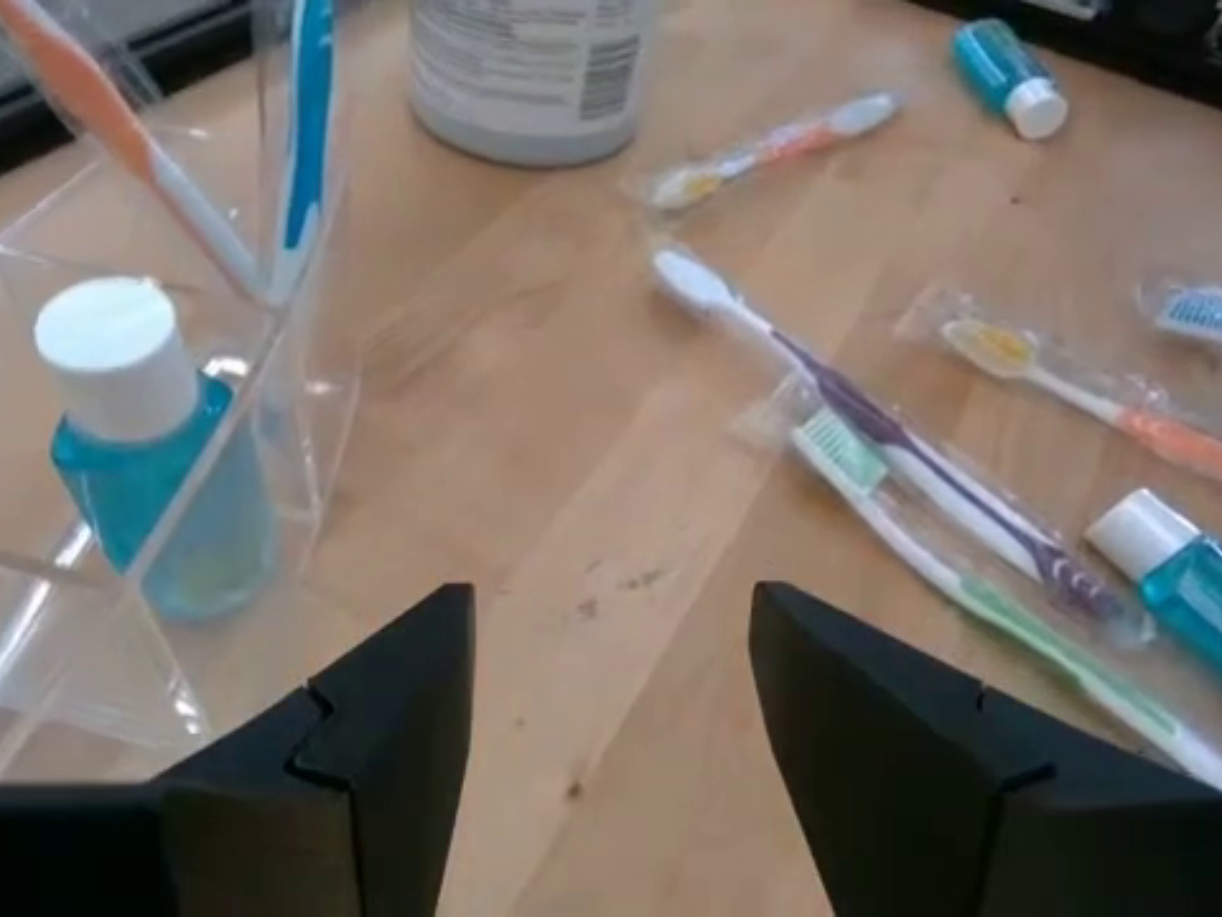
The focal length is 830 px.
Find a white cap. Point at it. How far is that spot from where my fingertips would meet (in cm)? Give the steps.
Where the fingertips would meet: pixel (610, 611), depth ≈ 11.0 cm
White cap: pixel (110, 345), depth ≈ 14.1 cm
Forward = object depth − fingertip depth = 14.1 − 11.0 = 3.1 cm
Right of the fingertips ≈ -8.3 cm
Down from the fingertips ≈ -4.0 cm
Straight-line distance = √(forward² + right² + down²) = √(3.1² + (-8.3)² + (-4.0)²) = 9.7 cm
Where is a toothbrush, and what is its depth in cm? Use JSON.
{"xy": [999, 347], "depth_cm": 31.1}
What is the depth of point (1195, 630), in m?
0.228
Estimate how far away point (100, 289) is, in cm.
14.8
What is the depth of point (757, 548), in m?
0.242
